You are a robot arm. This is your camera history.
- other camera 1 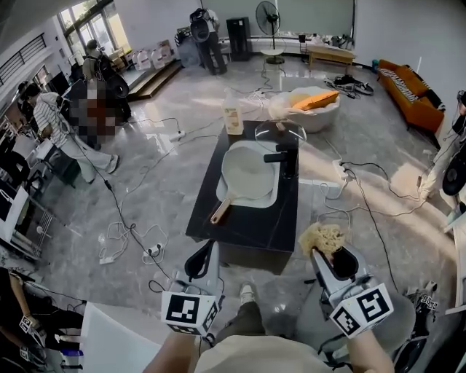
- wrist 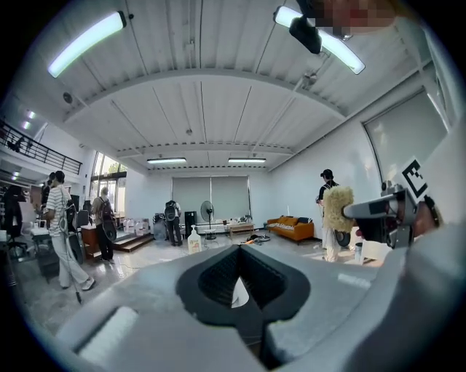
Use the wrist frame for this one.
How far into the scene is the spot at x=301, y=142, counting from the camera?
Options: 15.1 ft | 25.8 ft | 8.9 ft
8.9 ft
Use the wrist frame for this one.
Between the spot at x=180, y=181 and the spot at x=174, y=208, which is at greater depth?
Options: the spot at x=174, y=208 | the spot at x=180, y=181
the spot at x=180, y=181
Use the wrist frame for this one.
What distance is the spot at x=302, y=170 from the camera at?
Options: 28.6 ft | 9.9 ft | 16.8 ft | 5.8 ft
9.9 ft
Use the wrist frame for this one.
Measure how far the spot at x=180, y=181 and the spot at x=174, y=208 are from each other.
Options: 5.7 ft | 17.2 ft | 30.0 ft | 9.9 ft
5.7 ft
